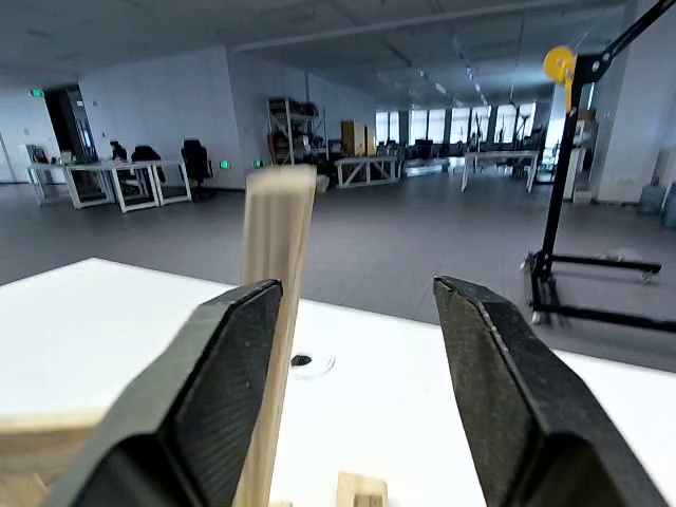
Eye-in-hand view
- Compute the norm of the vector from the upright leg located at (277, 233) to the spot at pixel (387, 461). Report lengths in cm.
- 24.1 cm.
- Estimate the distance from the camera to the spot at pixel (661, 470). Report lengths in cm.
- 25.0 cm.
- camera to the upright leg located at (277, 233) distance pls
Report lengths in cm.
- 11.4 cm.
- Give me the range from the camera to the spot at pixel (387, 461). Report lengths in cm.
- 27.1 cm.
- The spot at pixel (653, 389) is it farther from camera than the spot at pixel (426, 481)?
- Yes.
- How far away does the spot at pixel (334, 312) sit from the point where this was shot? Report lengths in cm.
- 50.9 cm.
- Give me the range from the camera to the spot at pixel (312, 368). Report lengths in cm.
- 38.5 cm.
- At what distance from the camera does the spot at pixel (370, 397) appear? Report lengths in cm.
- 33.8 cm.
